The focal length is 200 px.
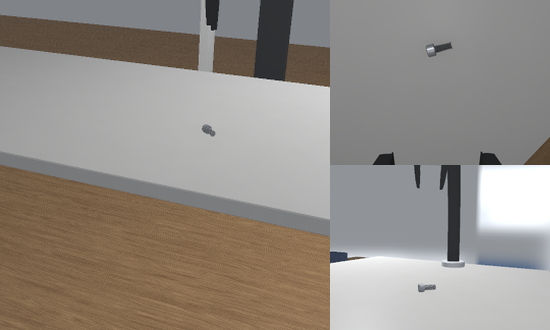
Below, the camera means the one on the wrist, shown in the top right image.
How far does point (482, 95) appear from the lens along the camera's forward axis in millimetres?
337

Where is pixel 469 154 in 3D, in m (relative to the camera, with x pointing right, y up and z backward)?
(0.059, -0.143, -0.387)

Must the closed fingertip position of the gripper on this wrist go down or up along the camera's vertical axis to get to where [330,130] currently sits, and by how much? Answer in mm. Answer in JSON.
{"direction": "down", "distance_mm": 51}

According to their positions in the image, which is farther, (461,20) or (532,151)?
(532,151)

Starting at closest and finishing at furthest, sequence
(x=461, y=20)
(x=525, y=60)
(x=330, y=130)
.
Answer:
(x=461, y=20)
(x=525, y=60)
(x=330, y=130)

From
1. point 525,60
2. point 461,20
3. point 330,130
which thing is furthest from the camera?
point 330,130

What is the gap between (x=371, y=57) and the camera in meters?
0.312

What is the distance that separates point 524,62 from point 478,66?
73 mm

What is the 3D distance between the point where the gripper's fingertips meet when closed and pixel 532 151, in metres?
0.352

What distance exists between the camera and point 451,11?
28.5 centimetres

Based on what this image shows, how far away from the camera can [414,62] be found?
1.033 feet

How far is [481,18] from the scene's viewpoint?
0.288m

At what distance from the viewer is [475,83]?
1.077 feet

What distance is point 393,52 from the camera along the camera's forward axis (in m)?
0.309

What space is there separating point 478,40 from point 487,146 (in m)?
0.209

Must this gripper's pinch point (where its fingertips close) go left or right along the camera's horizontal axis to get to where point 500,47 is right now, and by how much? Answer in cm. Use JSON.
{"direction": "right", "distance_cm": 9.5}

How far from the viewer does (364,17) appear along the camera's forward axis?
11.38 inches

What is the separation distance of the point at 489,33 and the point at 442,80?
0.106 metres

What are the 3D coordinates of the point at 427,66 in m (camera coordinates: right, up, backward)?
(-0.020, 0.025, -0.318)

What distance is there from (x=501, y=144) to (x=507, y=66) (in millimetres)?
158

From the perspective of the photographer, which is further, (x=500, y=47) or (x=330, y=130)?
(x=330, y=130)

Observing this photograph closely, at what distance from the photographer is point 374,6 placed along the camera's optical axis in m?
0.283

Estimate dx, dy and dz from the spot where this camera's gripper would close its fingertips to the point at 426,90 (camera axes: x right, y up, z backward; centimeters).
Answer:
(-2.1, 2.6, -23.5)

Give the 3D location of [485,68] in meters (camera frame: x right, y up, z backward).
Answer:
(0.075, 0.023, -0.318)

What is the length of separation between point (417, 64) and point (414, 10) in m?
0.083

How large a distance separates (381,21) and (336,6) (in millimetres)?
67
